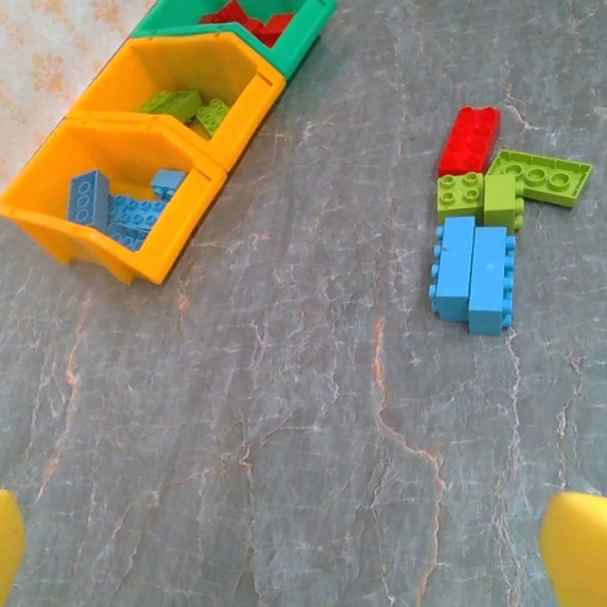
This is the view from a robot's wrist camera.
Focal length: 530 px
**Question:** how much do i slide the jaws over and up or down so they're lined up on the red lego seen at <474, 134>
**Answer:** 5.8 inches right; 1.1 inches up

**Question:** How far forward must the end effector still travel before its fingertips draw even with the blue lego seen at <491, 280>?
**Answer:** About 9.2 inches

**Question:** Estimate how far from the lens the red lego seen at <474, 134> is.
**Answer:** About 15.7 inches

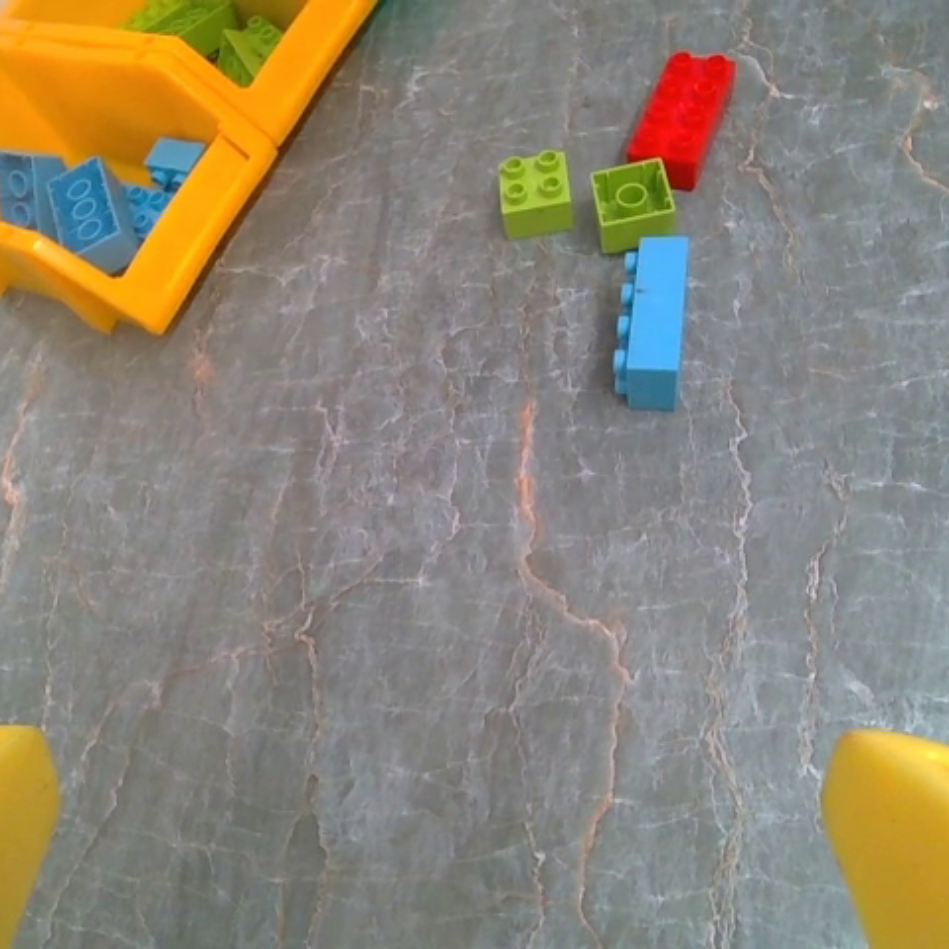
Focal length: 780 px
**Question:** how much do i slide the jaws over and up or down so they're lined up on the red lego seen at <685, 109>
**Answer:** 4.4 inches right; 2.7 inches up

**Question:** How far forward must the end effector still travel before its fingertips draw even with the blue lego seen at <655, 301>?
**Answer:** About 9.3 inches

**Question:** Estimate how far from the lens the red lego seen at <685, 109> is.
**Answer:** About 13.8 inches

